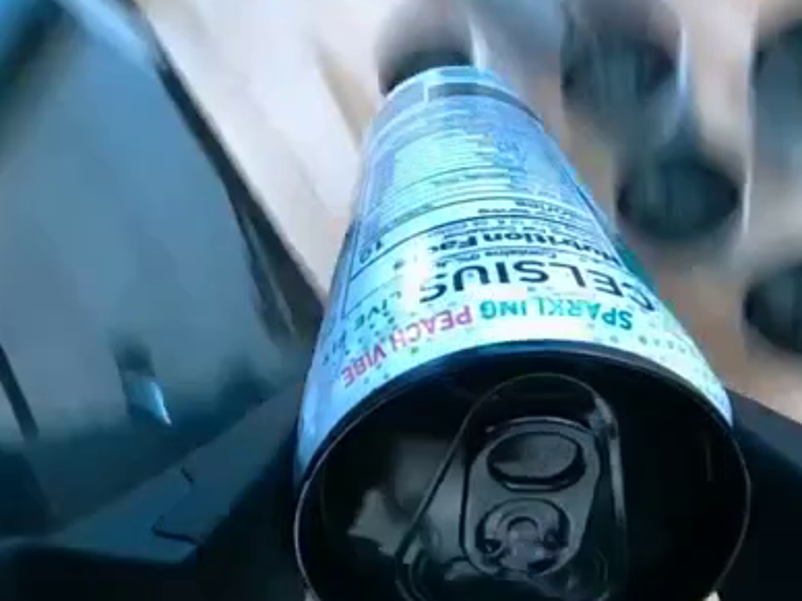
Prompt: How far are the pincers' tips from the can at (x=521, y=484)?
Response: Around 2.8 centimeters to the can at (x=521, y=484).

